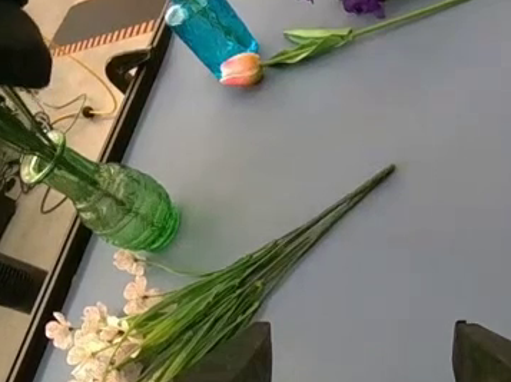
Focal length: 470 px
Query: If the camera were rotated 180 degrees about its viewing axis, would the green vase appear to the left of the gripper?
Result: no
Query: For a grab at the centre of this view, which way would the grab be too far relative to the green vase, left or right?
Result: right
